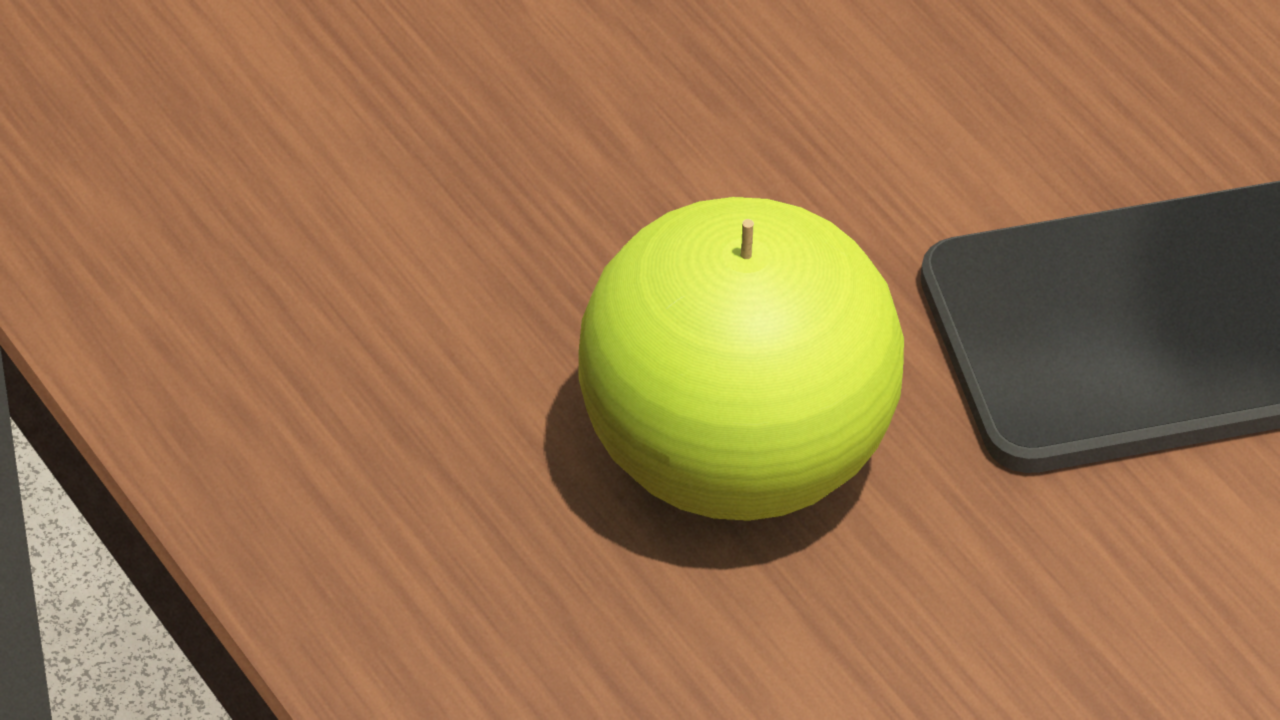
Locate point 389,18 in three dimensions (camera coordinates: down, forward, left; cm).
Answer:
(-8.6, 108.0, 6.3)

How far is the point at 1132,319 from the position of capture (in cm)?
100.5

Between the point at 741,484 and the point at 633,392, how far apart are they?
0.102ft

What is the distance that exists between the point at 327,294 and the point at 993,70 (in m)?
0.180

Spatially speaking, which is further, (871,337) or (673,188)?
(673,188)

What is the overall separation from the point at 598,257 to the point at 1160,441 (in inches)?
5.61

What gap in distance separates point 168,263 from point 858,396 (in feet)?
0.605

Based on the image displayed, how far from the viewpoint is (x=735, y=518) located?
0.955 m

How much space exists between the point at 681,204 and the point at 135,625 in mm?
728

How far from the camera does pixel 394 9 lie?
42.60 inches

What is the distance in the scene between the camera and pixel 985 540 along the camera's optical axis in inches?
38.20

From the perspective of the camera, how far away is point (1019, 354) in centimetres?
99.7

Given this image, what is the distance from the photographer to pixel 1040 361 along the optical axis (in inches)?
39.19

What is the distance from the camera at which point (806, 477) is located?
0.940m

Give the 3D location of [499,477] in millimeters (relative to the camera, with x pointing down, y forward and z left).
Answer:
(27, 980, 32)

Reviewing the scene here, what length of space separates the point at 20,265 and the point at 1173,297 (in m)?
0.273

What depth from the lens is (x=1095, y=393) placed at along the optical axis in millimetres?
989

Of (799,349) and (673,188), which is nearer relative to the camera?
(799,349)

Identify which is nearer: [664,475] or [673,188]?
[664,475]

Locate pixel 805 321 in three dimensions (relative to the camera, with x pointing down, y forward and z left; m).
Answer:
(-0.008, 0.929, -0.036)

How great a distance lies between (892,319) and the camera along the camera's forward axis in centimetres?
94.9
